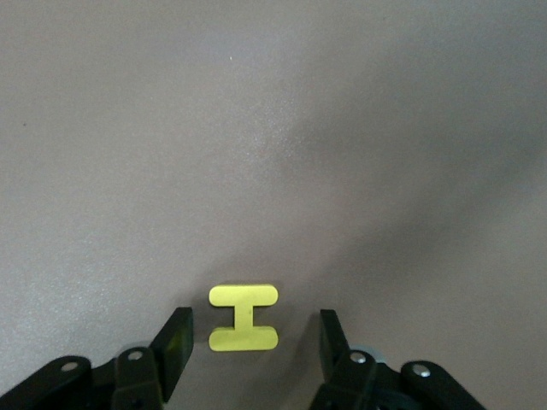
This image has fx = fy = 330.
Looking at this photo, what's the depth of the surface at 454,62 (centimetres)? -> 17.5
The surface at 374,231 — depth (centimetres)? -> 16.6
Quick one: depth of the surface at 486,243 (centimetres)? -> 17.0
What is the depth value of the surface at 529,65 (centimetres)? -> 17.8
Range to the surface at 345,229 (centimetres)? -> 16.5
